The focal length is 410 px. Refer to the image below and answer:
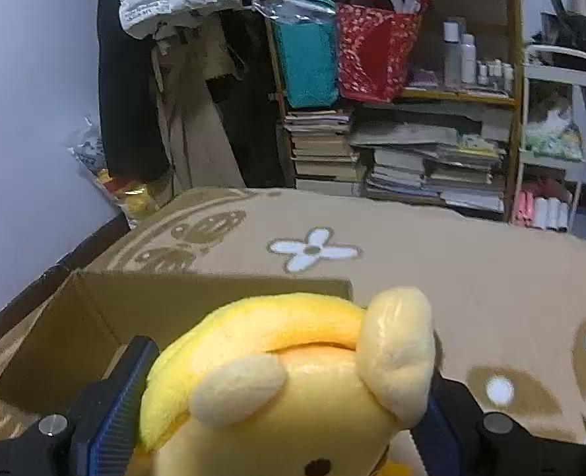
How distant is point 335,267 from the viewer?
0.467 metres

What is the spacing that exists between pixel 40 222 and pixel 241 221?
2.995 feet

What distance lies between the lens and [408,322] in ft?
0.273

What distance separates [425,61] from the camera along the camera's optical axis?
1.069m

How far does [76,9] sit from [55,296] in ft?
3.889

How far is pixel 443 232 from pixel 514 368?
0.224 meters

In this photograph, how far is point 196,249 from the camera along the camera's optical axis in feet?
1.812

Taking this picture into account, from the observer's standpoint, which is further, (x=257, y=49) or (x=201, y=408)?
(x=257, y=49)

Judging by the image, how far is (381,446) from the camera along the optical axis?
8.8 centimetres

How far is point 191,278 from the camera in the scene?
1.002ft

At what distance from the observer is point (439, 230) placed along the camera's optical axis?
19.99 inches

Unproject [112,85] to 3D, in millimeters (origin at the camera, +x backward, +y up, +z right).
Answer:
(-1024, 436, -511)

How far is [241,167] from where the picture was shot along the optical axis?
1.272 metres

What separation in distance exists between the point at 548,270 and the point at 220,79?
41.20 inches

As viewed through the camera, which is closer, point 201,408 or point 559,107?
point 201,408

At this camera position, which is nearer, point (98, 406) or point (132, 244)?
point (98, 406)

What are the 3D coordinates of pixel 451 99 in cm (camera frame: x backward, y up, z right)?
(-97.9, 36.5, 42.1)

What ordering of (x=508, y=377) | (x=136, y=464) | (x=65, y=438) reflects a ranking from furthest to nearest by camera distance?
1. (x=508, y=377)
2. (x=136, y=464)
3. (x=65, y=438)

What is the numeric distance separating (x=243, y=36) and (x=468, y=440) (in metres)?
1.325

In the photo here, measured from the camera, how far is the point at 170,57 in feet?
3.368

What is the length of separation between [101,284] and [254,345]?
29.4cm

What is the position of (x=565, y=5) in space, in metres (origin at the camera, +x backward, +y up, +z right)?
(-0.867, 0.689, 0.824)

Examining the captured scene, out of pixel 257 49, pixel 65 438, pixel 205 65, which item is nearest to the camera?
pixel 65 438
